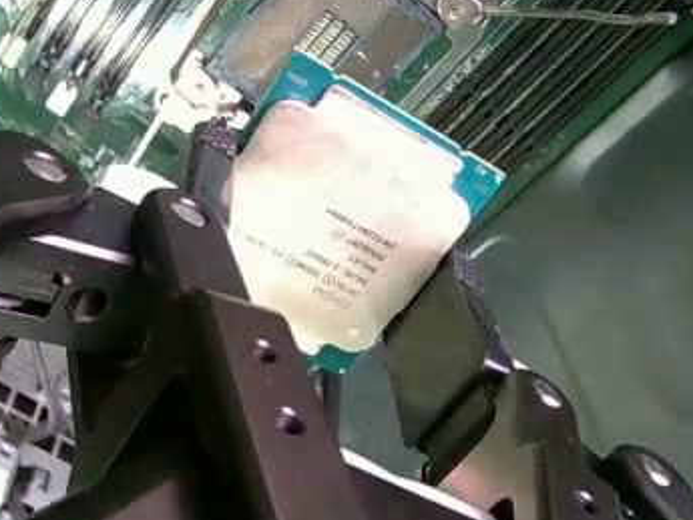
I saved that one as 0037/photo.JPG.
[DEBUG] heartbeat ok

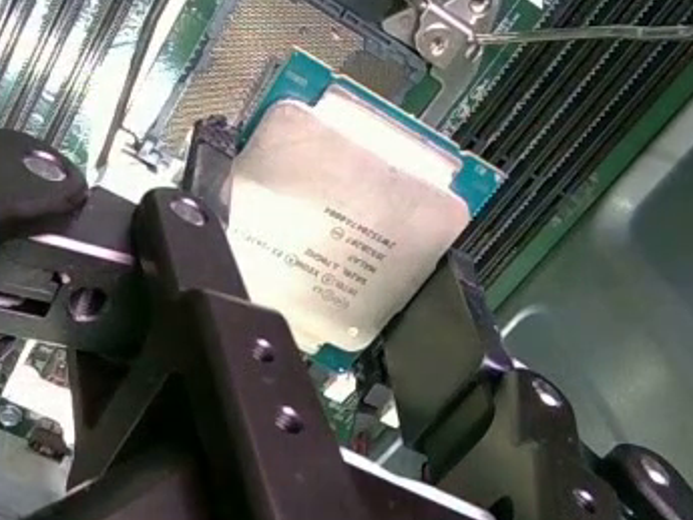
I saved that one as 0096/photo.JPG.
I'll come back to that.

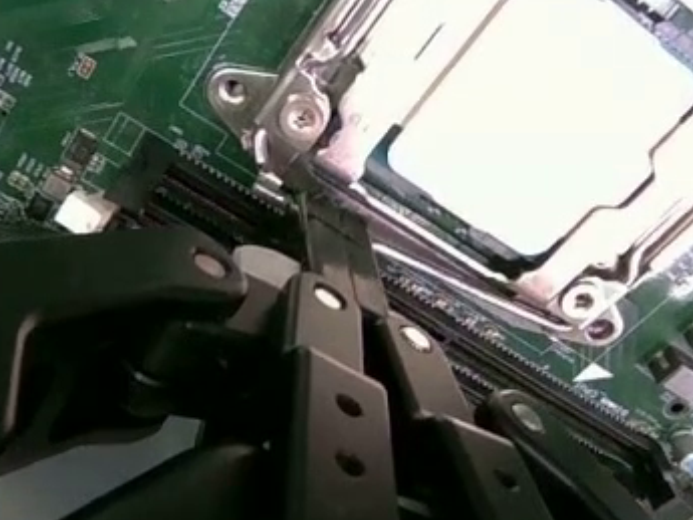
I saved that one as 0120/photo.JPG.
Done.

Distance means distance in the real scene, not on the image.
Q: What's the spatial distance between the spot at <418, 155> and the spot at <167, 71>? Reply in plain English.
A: About 4.8 centimeters apart.
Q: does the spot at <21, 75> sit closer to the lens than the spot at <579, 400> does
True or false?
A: true
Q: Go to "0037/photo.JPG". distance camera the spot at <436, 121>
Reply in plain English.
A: It's roughly 27.5 centimeters from the lens.
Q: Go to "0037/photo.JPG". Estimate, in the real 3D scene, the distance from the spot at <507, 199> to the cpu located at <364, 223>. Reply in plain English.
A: approx 15.7 centimeters
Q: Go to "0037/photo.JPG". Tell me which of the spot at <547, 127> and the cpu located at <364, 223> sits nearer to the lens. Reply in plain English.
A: The cpu located at <364, 223> is closer.
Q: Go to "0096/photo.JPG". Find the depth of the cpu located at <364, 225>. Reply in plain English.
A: Around 14.8 centimeters.
